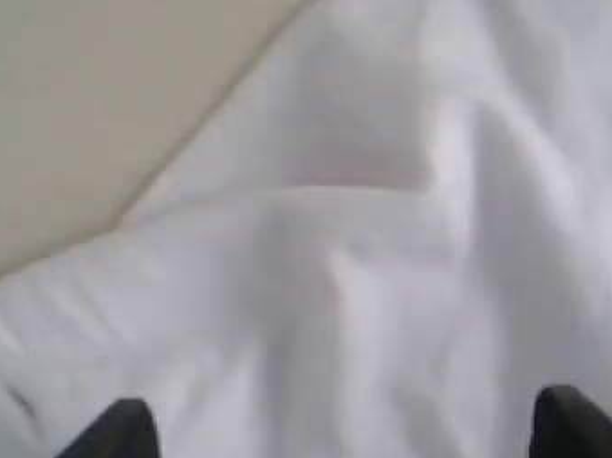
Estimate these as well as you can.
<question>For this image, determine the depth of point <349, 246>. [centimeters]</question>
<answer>I'd say 20.9 centimeters.</answer>
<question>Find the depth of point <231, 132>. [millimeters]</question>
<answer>Estimated at 224 millimeters.</answer>
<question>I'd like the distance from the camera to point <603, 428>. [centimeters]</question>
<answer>10.2 centimeters, roughly.</answer>
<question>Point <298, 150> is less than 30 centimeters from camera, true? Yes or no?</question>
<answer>Yes</answer>
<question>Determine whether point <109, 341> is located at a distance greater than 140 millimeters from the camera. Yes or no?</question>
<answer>Yes</answer>
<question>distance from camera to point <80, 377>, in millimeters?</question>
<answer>About 236 millimeters.</answer>
